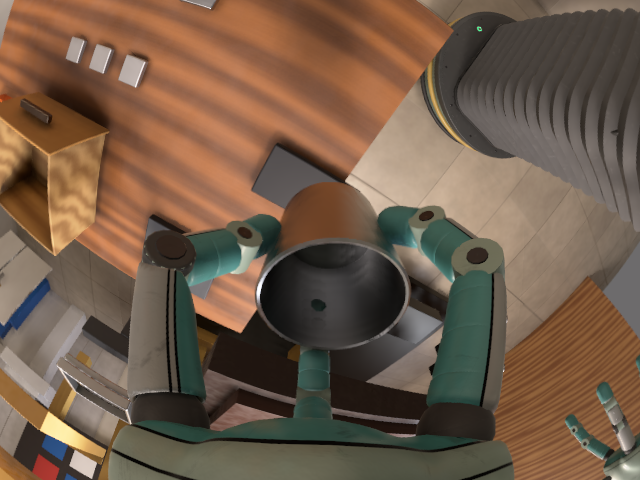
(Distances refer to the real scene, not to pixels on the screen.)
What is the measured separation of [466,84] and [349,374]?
1924 millimetres

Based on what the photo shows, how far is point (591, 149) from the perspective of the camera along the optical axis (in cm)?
23.5

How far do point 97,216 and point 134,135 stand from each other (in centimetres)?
15.3

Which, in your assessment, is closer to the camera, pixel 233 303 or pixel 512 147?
pixel 233 303

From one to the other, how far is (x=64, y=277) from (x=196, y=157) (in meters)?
2.470

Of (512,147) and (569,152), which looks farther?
(512,147)

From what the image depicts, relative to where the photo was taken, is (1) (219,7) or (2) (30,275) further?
(2) (30,275)

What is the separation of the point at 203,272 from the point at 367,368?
6.407ft

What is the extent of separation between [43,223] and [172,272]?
363 millimetres

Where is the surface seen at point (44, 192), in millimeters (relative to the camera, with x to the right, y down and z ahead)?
(-423, -73, 231)

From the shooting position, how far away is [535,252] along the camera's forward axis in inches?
49.88

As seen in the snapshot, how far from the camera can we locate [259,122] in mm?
230

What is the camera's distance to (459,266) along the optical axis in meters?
0.071

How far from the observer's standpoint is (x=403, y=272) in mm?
99

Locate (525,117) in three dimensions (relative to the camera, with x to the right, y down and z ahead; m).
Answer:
(0.438, -0.261, 0.387)

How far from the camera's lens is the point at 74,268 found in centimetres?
140.3

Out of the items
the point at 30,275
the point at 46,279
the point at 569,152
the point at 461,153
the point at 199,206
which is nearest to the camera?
the point at 199,206

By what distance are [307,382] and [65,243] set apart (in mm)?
339

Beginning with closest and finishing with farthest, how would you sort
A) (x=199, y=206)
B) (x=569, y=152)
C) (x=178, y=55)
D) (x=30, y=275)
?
(x=178, y=55) < (x=199, y=206) < (x=569, y=152) < (x=30, y=275)

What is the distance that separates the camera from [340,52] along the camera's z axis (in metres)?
0.194

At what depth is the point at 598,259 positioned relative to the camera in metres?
1.307

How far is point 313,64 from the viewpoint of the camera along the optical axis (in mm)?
201

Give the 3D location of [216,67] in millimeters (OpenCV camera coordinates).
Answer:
(-100, -167, 199)
